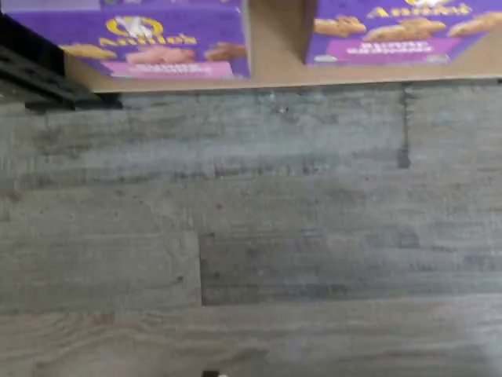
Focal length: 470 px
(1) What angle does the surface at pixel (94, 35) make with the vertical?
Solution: ~1 degree.
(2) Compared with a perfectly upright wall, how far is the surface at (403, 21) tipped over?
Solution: ~0 degrees.
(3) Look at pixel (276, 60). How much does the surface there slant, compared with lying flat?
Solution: ~2 degrees.
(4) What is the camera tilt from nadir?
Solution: ~4 degrees.
